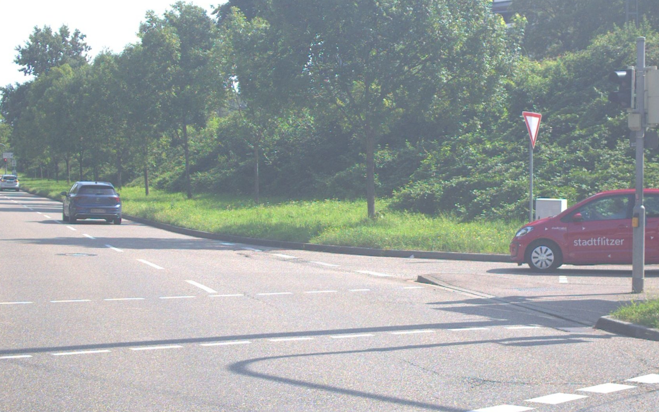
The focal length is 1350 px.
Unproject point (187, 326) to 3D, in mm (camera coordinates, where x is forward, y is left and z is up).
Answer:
(14113, 1480, -1255)

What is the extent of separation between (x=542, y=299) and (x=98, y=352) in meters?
7.30

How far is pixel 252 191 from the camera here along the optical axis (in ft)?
192

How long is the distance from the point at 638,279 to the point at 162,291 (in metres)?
8.13

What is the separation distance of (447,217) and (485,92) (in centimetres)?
345

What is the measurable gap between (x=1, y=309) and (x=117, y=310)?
134 centimetres

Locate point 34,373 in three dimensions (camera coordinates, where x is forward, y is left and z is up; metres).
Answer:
(10.72, 2.34, -1.32)

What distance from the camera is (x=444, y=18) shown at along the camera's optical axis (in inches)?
1307

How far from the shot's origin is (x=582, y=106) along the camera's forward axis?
1531 inches

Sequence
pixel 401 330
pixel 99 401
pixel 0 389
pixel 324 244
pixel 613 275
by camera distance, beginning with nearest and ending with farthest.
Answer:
pixel 99 401
pixel 0 389
pixel 401 330
pixel 613 275
pixel 324 244

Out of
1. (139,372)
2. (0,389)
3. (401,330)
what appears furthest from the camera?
(401,330)

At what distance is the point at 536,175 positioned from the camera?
3517cm

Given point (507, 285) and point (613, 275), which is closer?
point (507, 285)

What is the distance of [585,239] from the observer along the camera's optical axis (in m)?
23.3

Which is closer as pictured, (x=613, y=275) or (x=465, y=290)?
(x=465, y=290)

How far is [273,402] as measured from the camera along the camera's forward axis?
9373 millimetres

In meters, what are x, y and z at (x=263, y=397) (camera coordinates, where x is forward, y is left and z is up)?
(9.67, 0.47, -1.36)

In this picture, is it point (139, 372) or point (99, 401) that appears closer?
point (99, 401)

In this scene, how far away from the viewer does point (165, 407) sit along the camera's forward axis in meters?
9.15

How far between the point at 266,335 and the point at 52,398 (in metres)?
4.14

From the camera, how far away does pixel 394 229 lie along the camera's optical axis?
99.3ft

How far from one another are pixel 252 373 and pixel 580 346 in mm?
3652

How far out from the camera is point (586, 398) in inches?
384
